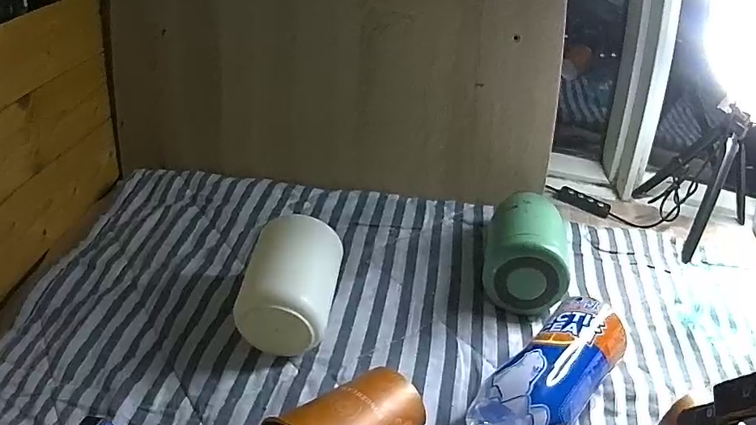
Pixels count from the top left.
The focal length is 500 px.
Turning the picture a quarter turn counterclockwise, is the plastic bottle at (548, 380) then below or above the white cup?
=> above
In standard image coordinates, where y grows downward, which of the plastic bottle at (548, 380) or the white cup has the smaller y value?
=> the white cup
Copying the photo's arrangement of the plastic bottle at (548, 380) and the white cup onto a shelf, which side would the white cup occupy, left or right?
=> left
